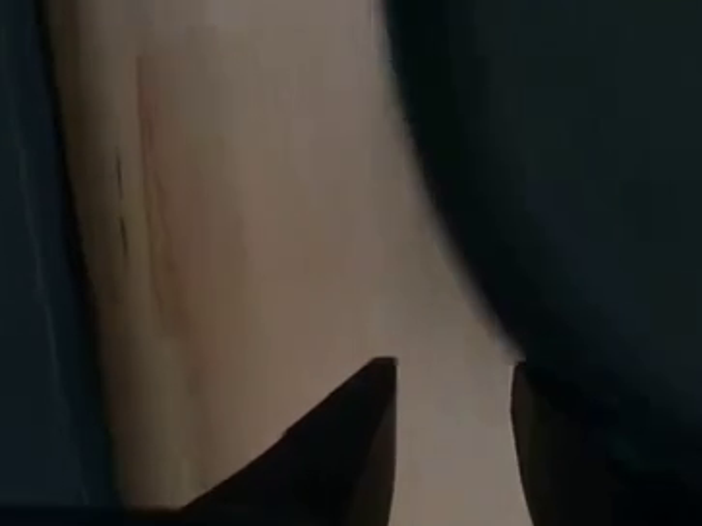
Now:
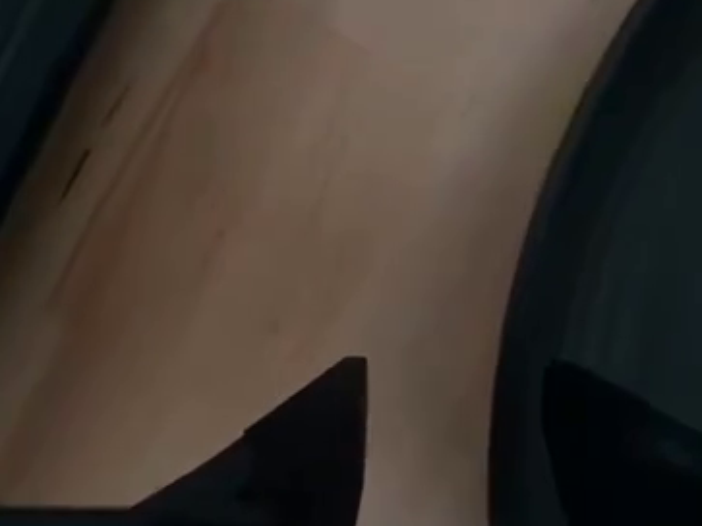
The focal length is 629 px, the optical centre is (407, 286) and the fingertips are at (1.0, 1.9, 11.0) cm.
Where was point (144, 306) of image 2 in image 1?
[220, 315]
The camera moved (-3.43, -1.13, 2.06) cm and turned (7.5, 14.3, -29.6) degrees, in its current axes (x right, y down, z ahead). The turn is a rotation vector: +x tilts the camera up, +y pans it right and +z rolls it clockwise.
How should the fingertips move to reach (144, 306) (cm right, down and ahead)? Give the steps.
In image 1: (220, 315)
Lens distortion: small
Without the rotation = (220, 315) rotated by (-7.5, -14.3, 29.6) degrees = (27, 251)
Disparity in x = 27 - 144 = -117 px
Pixels from centre = 27 - 407 = -380 px
Depth = (focal length × move right - pixels from centre × move ahead) / disparity = (629 × (-3.43) - (-380) × 2.06) / (-117) = (-2157.47 - (-782.8)) / (-117) = -1374.67 / (-117) = 11.7 cm
Right of the camera = (x - centre x) × depth / focal length = (144 - 407) × 11.7 / 629 = -4.9 cm
Down from the camera = (y - centre y) × depth / focal length = (306 - 286) × 11.7 / 629 = 0.4 cm
Offset = (right, down, depth) - fingertips = (-4.9, 0.4, 11.7) - (1.0, 1.9, 11.0) = (-5.9, -1.5, 0.7) cm
Between the fingers? no
